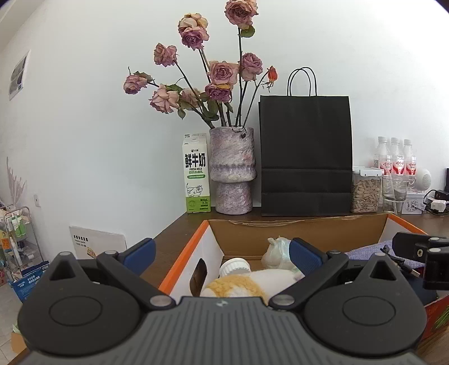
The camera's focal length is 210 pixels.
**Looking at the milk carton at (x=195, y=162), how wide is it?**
0.07 meters

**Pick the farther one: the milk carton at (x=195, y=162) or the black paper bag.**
The milk carton

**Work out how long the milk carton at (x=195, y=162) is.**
0.24 meters

